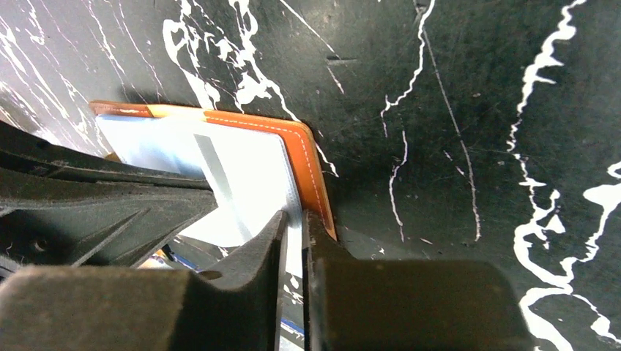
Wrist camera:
checking depth order, the spot at x=112, y=276 or the spot at x=400, y=47 nearer the camera?
=> spot at x=112, y=276
Can you see whether the spot at x=247, y=181 or the spot at x=435, y=14 is farther from the camera?
=> spot at x=247, y=181
Please compute the straight-line distance between the spot at x=435, y=14 and the spot at x=225, y=262. In cm, please.
=> 7.9
How far from the camera would you say the spot at x=430, y=120 is, in cm?
=> 8.9
Could you tell me how far apart the spot at x=430, y=120 and the spot at x=247, y=181 really are, in cm?
=> 9.2
Tell me which of the spot at x=225, y=262 and the spot at x=181, y=151 sits nearer to the lens.
=> spot at x=225, y=262
Can you measure the spot at x=112, y=276 to the spot at x=181, y=151, in cm?
=> 14.2
